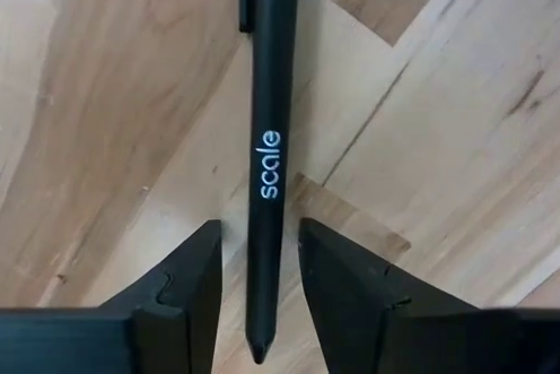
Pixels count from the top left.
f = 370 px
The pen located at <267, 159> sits 9.2cm from the camera.
